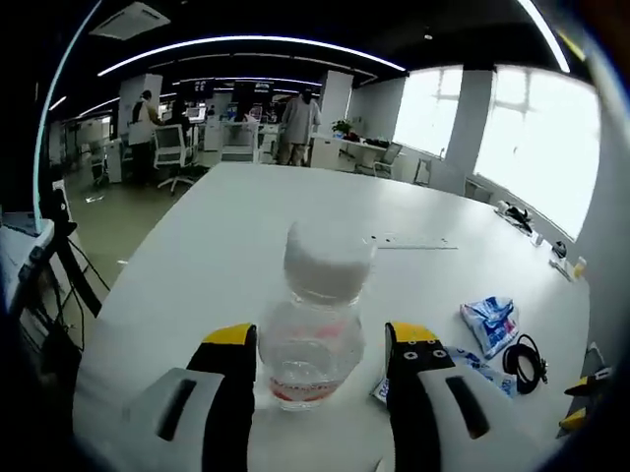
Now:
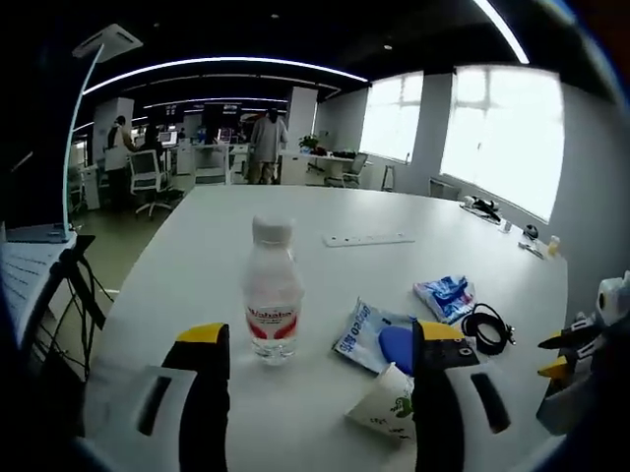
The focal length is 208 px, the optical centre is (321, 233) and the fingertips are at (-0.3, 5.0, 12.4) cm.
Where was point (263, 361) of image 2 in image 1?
[283, 406]
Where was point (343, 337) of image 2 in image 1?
[383, 381]
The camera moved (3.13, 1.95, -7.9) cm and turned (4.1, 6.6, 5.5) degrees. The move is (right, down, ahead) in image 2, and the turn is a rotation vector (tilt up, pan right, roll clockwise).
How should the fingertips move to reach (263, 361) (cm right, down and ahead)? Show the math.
Same point in image 1: (283, 406)
Lens distortion: too large to triangulate
Depth by eye ≈ 20.0 cm
Right of the camera ≈ -6.7 cm
Down from the camera ≈ 14.8 cm
Offset = (right, down, depth) - fingertips = (-6.7, 14.8, 20.0) - (-0.3, 5.0, 12.4) = (-6.4, 9.8, 7.6) cm
Would the fingertips close on that exact spot? no
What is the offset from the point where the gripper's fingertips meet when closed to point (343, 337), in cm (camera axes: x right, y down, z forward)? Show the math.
Same point in image 1: (383, 381)
Lens distortion: too large to triangulate
Depth by eye ≈ 24.0 cm
Right of the camera ≈ 2.8 cm
Down from the camera ≈ 13.3 cm
Offset = (right, down, depth) - fingertips = (2.8, 13.3, 24.0) - (-0.3, 5.0, 12.4) = (3.1, 8.3, 11.6) cm
Would the fingertips close on that exact spot? no
